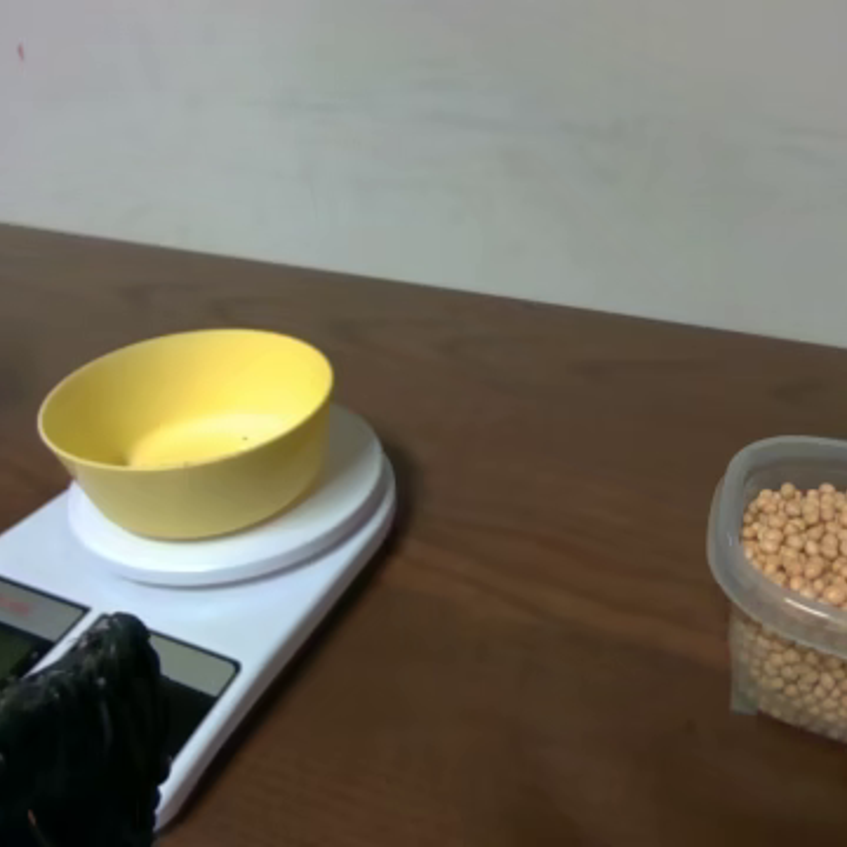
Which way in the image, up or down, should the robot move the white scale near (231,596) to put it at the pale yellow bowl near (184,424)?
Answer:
up
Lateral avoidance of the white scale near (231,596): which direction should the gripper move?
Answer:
right
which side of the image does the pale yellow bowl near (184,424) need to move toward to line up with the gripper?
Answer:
right
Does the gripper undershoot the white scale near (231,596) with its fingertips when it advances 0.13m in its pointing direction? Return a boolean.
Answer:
true
